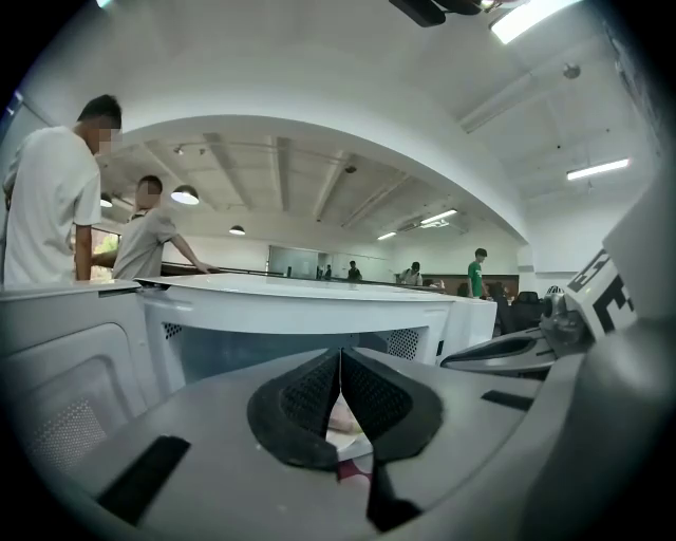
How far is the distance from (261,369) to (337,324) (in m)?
0.077

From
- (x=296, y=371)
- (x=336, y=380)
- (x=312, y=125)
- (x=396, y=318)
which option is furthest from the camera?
(x=312, y=125)

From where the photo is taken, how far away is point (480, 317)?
0.555ft

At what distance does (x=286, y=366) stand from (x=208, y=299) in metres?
0.082

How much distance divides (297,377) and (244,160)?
451.1 cm

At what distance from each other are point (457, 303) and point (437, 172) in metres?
1.993

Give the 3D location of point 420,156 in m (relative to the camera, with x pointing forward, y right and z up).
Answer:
(1.406, 0.885, 1.221)

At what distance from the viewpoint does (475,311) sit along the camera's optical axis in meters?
0.170

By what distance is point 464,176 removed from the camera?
1684 mm

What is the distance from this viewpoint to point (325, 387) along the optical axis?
0.281ft

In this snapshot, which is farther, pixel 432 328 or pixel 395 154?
pixel 395 154

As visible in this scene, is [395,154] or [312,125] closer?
[312,125]

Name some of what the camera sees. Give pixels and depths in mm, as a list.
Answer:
- microwave [318,308]: 130 mm

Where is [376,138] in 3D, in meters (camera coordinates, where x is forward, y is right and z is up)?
(1.213, 0.345, 1.209)

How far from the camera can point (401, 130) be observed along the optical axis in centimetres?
131.2

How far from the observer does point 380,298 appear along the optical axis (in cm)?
14.9

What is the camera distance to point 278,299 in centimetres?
12.0

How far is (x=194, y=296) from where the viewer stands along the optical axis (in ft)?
0.318
